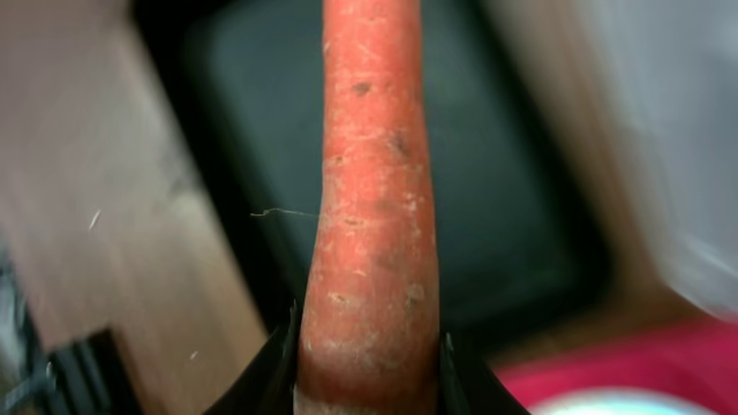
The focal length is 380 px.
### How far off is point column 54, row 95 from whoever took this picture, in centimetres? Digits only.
27.2

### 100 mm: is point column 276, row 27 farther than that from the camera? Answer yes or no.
yes

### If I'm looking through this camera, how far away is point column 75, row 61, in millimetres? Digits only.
270

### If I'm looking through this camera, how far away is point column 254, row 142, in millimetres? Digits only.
253

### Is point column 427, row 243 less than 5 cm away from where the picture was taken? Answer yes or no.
no

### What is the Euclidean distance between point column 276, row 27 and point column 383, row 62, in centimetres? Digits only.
18.9

